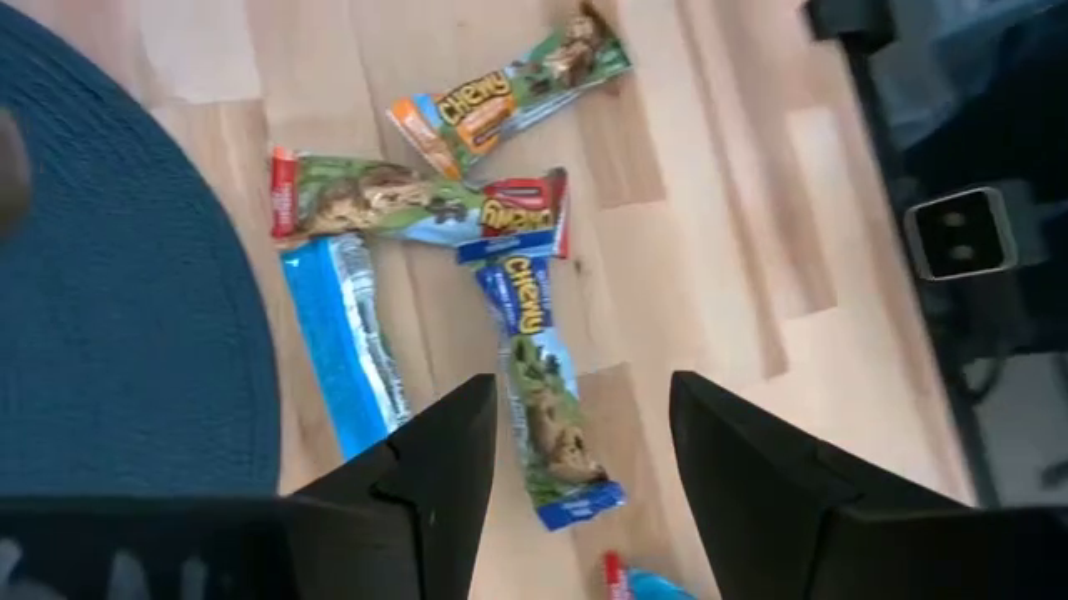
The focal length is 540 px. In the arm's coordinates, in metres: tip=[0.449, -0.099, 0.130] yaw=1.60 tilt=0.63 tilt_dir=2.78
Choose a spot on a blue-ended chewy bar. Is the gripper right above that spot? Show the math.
Blue-ended chewy bar: at (549, 400)
Where the gripper would land: (481, 415)
Error right in the image ~ 0.025 m
Error up in the image ~ 0.005 m
Image right, in the arm's axes = (cos(yaw), sin(yaw)) = (cos(1.60), sin(1.60)) = (-0.029, 1.000)
Image up, in the arm's axes = (-sin(yaw), cos(yaw)) = (-1.000, -0.029)
Move = error right * image right + error up * image up = 0.025 * (-0.029, 1.000) + 0.005 * (-1.000, -0.029) = (-0.006, 0.025) m
Target = tip + move = (0.449, -0.099) + (-0.006, 0.025) = (0.443, -0.074) m
Distance to move = sqrt((-0.006)**2 + 0.025**2) = 0.026 m
Lined up (within 0.02 m)? 0.026 >= 0.02, so no
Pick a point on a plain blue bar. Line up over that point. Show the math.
Plain blue bar: at (347, 340)
Where the gripper would land: (481, 415)
Error right in the image ~ -0.055 m
Error up in the image ~ 0.026 m
Image right, in the arm's axes = (cos(yaw), sin(yaw)) = (cos(1.60), sin(1.60)) = (-0.029, 1.000)
Image up, in the arm's axes = (-sin(yaw), cos(yaw)) = (-1.000, -0.029)
Move = error right * image right + error up * image up = -0.055 * (-0.029, 1.000) + 0.026 * (-1.000, -0.029) = (-0.024, -0.056) m
Target = tip + move = (0.449, -0.099) + (-0.024, -0.056) = (0.425, -0.155) m
Distance to move = sqrt((-0.024)**2 + (-0.056)**2) = 0.061 m
Lined up before the move (within 0.02 m)? 0.061 >= 0.02, so no
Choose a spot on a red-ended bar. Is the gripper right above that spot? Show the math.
Red-ended bar: at (376, 192)
Where the gripper would land: (481, 415)
Error right in the image ~ -0.049 m
Error up in the image ~ 0.085 m
Image right, in the arm's axes = (cos(yaw), sin(yaw)) = (cos(1.60), sin(1.60)) = (-0.029, 1.000)
Image up, in the arm's axes = (-sin(yaw), cos(yaw)) = (-1.000, -0.029)
Move = error right * image right + error up * image up = -0.049 * (-0.029, 1.000) + 0.085 * (-1.000, -0.029) = (-0.084, -0.051) m
Target = tip + move = (0.449, -0.099) + (-0.084, -0.051) = (0.365, -0.150) m
Distance to move = sqrt((-0.084)**2 + (-0.051)**2) = 0.098 m
Lined up (within 0.02 m)? 0.098 >= 0.02, so no
